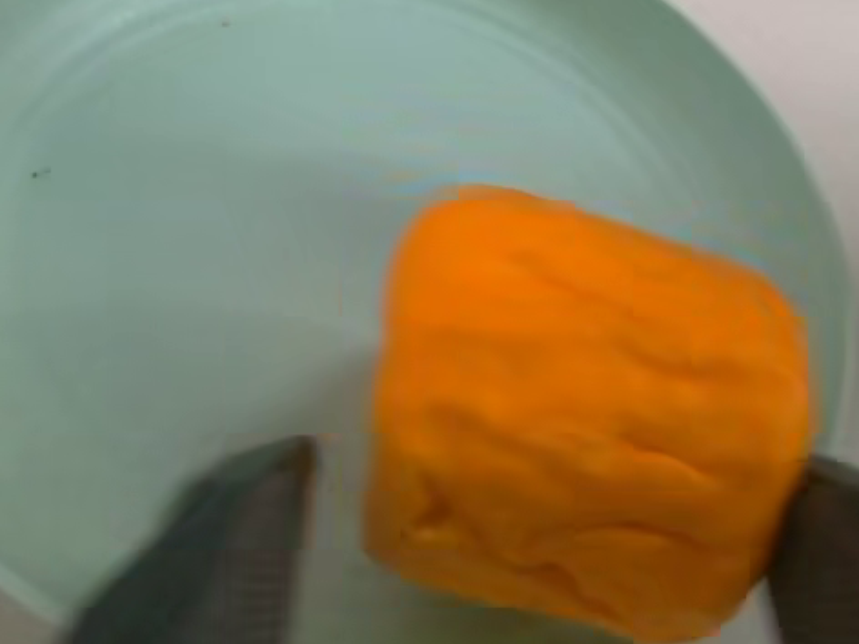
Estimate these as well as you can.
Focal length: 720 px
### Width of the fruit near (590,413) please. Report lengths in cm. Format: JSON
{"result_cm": 5}

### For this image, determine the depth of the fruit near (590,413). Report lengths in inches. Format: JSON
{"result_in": 3}

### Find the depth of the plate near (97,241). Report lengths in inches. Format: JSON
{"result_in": 6}

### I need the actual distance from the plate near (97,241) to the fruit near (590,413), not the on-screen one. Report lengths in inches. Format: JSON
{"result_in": 4}

